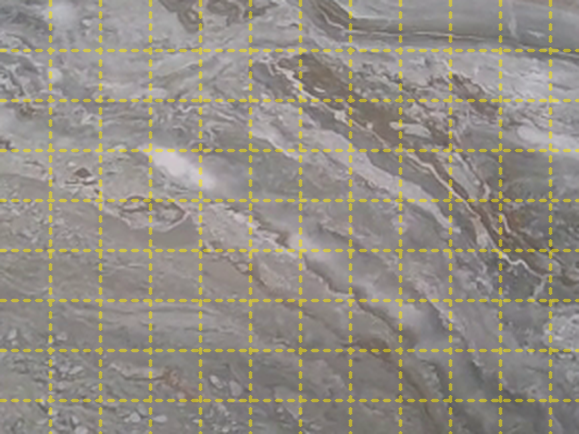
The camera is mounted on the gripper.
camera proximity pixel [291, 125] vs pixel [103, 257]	pixel [103, 257]
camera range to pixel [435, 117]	33.1 cm
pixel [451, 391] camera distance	23.0 cm
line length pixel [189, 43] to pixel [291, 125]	6.6 cm
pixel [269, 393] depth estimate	21.9 cm
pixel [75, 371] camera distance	21.4 cm
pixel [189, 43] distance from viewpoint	34.3 cm
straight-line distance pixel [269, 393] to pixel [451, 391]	5.4 cm
